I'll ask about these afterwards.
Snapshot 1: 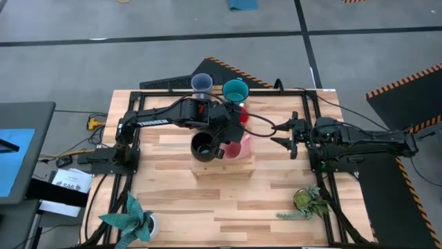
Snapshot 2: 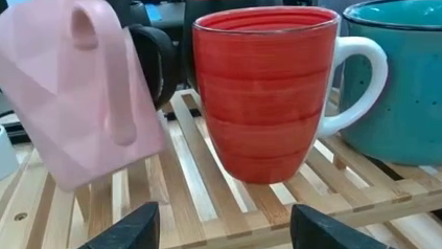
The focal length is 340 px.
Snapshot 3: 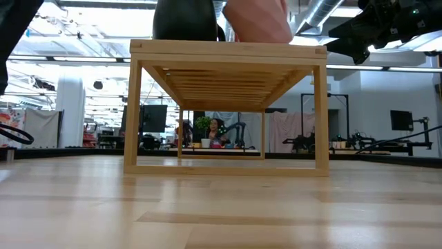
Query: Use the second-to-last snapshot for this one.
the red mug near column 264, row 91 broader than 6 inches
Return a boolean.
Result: False
